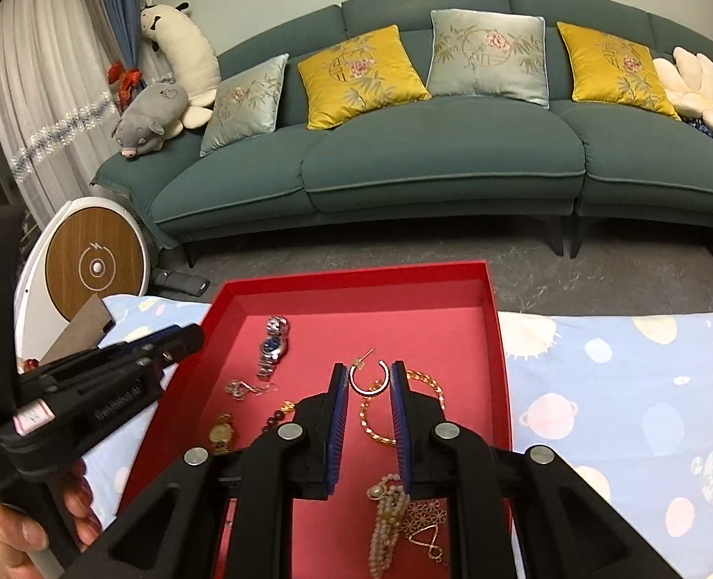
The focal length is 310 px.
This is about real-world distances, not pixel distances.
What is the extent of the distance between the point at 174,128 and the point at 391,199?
3.403 ft

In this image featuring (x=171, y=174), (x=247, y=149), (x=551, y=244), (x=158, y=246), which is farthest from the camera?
(x=158, y=246)

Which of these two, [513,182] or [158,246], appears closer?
[513,182]

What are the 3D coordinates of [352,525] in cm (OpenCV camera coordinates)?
(-0.4, 14.3, 14.9)

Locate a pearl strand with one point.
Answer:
[385,524]

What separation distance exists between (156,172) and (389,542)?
4.454ft

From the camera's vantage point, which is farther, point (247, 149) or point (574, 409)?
point (247, 149)

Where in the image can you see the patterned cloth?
(647, 393)

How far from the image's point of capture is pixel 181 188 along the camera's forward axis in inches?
37.03

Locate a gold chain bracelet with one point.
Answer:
(378, 428)

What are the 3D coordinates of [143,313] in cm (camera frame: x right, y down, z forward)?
(-31.4, 3.5, 38.2)

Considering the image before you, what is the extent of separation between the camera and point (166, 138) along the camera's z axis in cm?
102.4

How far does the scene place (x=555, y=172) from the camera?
55.3cm

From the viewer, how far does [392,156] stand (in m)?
0.670

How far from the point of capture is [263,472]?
6.2 cm

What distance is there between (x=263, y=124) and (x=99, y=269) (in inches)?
31.99

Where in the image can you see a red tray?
[485,286]

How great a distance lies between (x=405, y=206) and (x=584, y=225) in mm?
509

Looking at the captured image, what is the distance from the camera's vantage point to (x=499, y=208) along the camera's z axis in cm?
67.9

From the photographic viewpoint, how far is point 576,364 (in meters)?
0.182

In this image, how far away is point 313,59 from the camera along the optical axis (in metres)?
0.954
